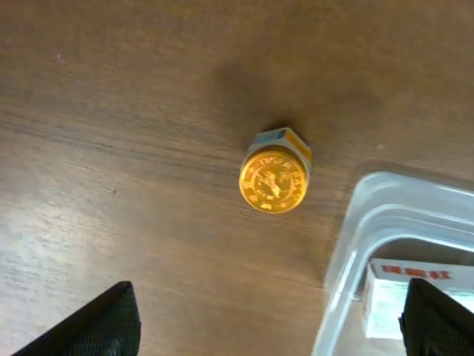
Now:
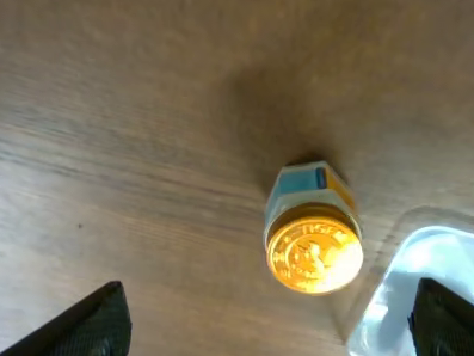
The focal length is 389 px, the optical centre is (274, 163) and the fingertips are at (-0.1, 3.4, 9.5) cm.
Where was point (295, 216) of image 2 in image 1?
[257, 152]
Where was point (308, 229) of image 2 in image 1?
[265, 161]
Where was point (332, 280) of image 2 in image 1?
[287, 201]
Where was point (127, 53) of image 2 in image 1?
[145, 57]
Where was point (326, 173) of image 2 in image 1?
[286, 132]
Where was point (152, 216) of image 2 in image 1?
[167, 180]
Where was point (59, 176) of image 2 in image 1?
[99, 151]
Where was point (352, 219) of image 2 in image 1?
[302, 159]
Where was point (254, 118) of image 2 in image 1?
[236, 98]
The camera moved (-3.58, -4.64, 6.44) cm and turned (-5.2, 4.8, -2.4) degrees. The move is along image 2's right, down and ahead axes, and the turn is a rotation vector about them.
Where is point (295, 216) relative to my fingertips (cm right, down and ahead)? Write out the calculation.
Same point in image 1: (257, 152)
Lens distortion: small
Without the rotation = (257, 152) rotated by (5.2, -4.8, 2.4) degrees = (225, 115)
Shift in y = 115 - 216 = -101 px
Pixels from centre = 115 - 163 = -48 px
Depth = (focal length * move down - pixels from centre * move ahead) / shift = (389 * (-4.64) - (-48) * 6.44) / (-101) = (-1804.96 - (-309.12)) / (-101) = -1495.84 / (-101) = 14.8 cm
Right of the camera = (x - centre x) * depth / focal length = (295 - 274) * 14.8 / 389 = 0.8 cm
Down from the camera = (y - centre y) * depth / focal length = (216 - 163) * 14.8 / 389 = 2.0 cm
Offset = (right, down, depth) - fingertips = (0.8, 2.0, 14.8) - (-0.1, 3.4, 9.5) = (0.9, -1.4, 5.3) cm
Is that point where the fingertips would close? no
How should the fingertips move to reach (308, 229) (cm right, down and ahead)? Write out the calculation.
Same point in image 1: (265, 161)
Lens distortion: small
Without the rotation = (265, 161) rotated by (5.2, -4.8, 2.4) degrees = (233, 124)
Shift in y = 124 - 229 = -105 px
Pixels from centre = 124 - 163 = -39 px
Depth = (focal length * move down - pixels from centre * move ahead) / shift = (389 * (-4.64) - (-39) * 6.44) / (-105) = (-1804.96 - (-251.16)) / (-105) = -1553.8 / (-105) = 14.8 cm
Right of the camera = (x - centre x) * depth / focal length = (308 - 274) * 14.8 / 389 = 1.3 cm
Down from the camera = (y - centre y) * depth / focal length = (229 - 163) * 14.8 / 389 = 2.5 cm
Offset = (right, down, depth) - fingertips = (1.3, 2.5, 14.8) - (-0.1, 3.4, 9.5) = (1.4, -0.9, 5.3) cm
Is that point where the fingertips would close? no
